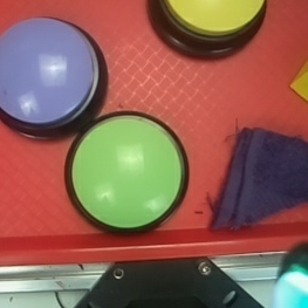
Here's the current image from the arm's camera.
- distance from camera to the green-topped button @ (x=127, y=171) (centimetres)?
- 24.6cm
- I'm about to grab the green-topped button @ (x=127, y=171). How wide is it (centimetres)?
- 7.7cm
